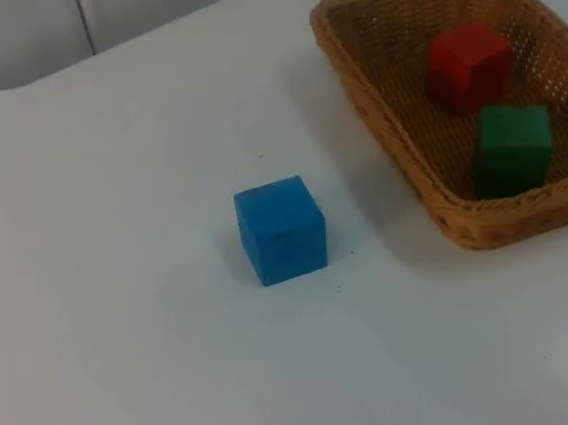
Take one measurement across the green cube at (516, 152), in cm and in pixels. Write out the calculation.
Physical size ≈ 5.1 cm
Opposite edges: (477, 152), (551, 152)
Size in pixels = 551 - 477 = 74 px
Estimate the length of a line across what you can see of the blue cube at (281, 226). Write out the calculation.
Physical size ≈ 6.7 cm
Opposite edges: (267, 185), (298, 275)
Size in pixels = √((298 - 267)² + (275 - 185)²) = 95 px
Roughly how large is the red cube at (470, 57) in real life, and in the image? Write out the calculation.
Physical size ≈ 7.4 cm
Opposite edges: (466, 112), (474, 23)
Size in pixels = √((474 - 466)² + (112 - 23)²) = 89 px
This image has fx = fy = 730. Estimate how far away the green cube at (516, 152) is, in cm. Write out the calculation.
Depth = focal length · physical size / size in pixels = 730 · 5.1 / 74 = 50.3 cm
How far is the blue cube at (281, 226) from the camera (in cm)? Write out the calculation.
Depth = focal length · physical size / size in pixels = 730 · 6.7 / 95 = 51.5 cm
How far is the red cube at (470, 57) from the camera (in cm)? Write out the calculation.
Depth = focal length · physical size / size in pixels = 730 · 7.4 / 89 = 60.7 cm
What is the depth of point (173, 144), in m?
0.625
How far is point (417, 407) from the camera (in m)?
0.455
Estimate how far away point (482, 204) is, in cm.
47.6
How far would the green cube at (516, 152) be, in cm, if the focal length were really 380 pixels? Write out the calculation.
Depth = focal length · physical size / size in pixels = 380 · 5.1 / 74 = 26.2 cm
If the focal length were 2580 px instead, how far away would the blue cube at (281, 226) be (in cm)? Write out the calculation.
Depth = focal length · physical size / size in pixels = 2580 · 6.7 / 95 = 182.0 cm
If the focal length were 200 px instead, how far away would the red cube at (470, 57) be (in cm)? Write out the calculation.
Depth = focal length · physical size / size in pixels = 200 · 7.4 / 89 = 16.6 cm
